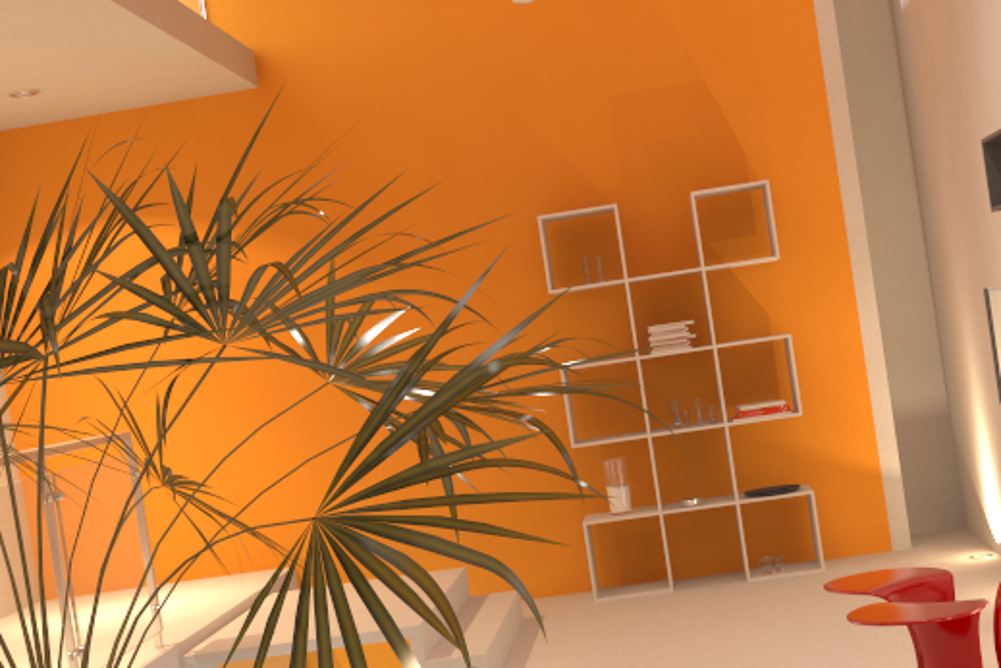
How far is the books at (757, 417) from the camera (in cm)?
876.5
